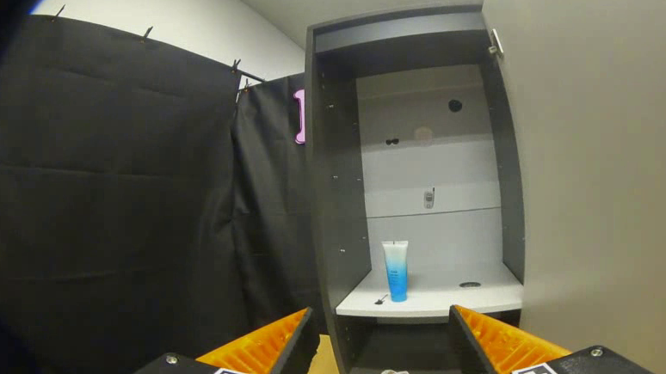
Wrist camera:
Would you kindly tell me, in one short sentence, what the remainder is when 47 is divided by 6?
The remainder is 5.

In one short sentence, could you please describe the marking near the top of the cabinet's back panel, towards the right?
It is a dark, roundish spot on the pale panel.

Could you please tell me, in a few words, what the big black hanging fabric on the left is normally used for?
Blocking light or views

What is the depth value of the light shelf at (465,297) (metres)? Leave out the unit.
0.422

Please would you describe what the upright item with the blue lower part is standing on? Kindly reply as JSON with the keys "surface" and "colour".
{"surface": "shelf", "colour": "white"}

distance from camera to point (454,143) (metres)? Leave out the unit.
0.639

